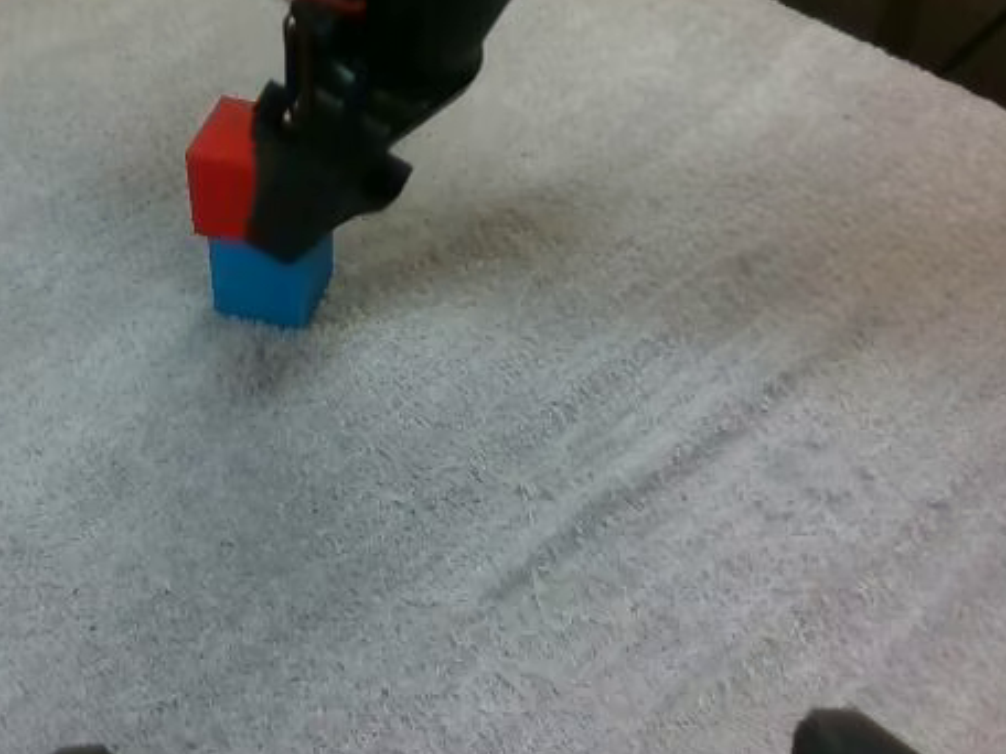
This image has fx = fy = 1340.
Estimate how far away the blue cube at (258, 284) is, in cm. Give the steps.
Real size ≈ 4.6 cm
Opposite edges: (212, 287), (326, 282)
Size in the image = √((326 - 212)² + (287 - 282)²) = 114 px
Depth = focal length × real size / size in the image = 1340 × 4.6 / 114 = 54.1 cm
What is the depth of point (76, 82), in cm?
66.3
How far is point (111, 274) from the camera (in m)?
0.56
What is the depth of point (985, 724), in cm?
42.9
